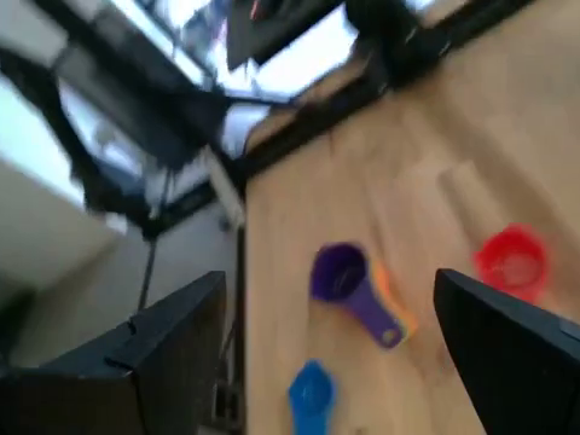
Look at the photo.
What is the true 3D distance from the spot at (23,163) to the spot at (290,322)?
Around 119.9 inches.
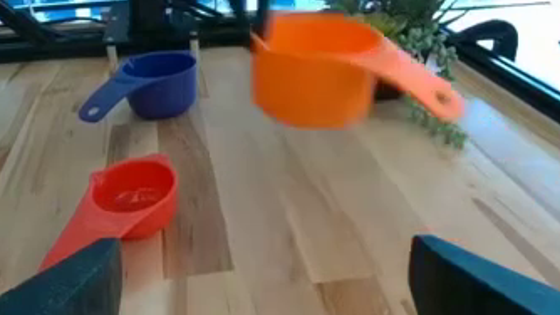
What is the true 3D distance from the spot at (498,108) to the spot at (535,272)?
Around 9.9 inches.
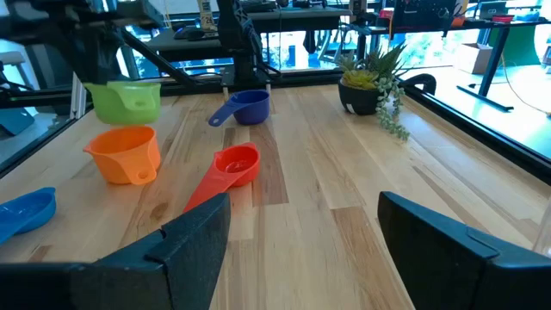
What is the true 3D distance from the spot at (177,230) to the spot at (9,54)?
Around 91.8 inches.
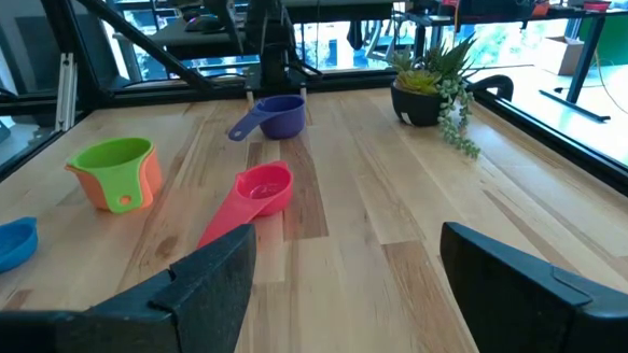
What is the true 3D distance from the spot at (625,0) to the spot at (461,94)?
Around 124.8 inches.
